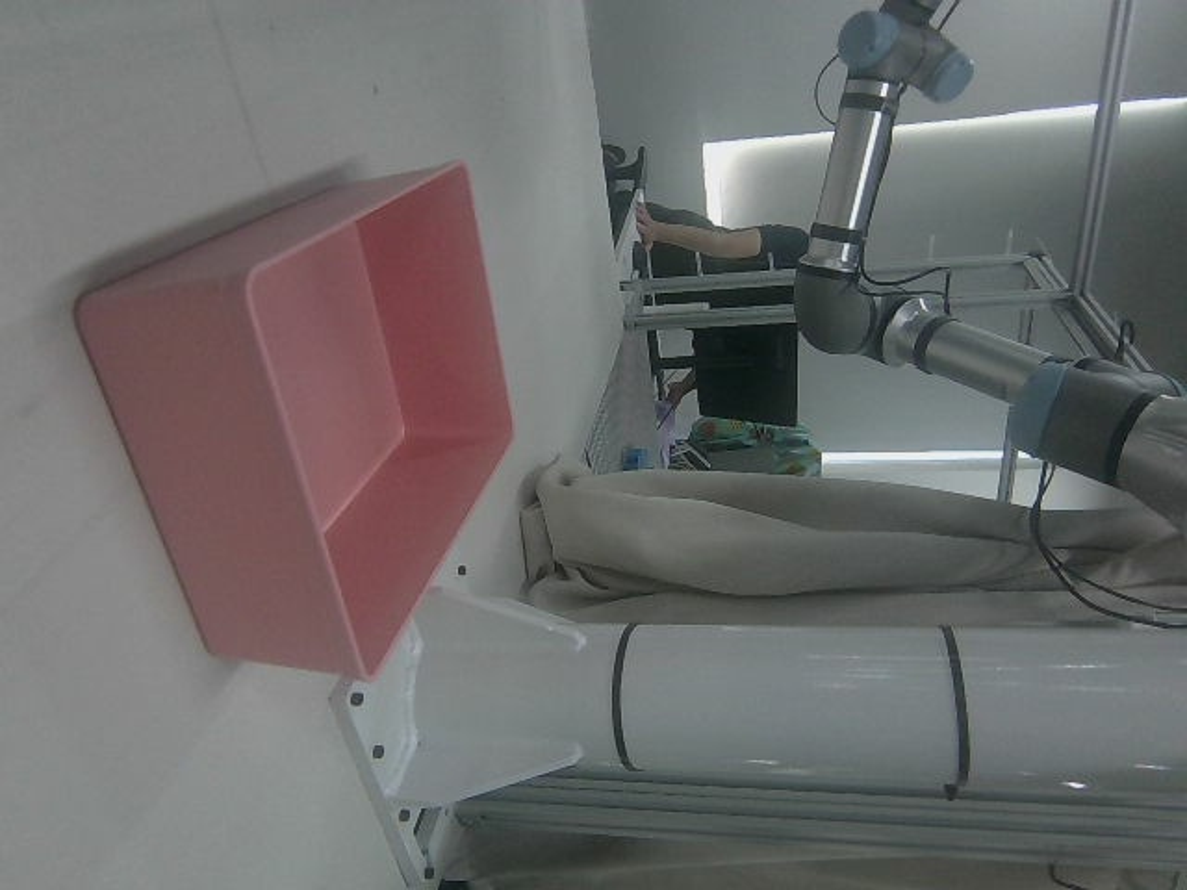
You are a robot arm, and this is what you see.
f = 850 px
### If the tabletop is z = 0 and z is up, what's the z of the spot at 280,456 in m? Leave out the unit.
0.091

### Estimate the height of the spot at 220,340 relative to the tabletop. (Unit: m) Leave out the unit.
0.079

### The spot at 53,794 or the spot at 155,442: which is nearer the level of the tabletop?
spot at 53,794

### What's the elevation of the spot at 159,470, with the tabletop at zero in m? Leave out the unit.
0.018

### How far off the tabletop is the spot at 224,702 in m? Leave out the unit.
0.000

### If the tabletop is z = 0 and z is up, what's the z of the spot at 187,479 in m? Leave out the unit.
0.032

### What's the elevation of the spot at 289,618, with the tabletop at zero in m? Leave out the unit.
0.065

